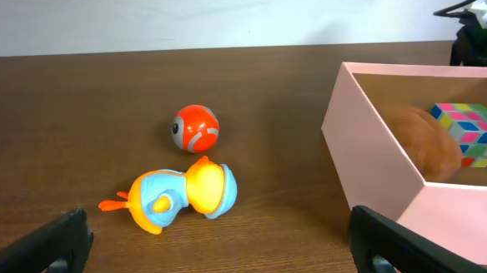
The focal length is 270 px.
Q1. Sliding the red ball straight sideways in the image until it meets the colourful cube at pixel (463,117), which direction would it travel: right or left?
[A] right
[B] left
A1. [A] right

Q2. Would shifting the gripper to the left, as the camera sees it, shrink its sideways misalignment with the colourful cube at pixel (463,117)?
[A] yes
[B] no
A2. [B] no

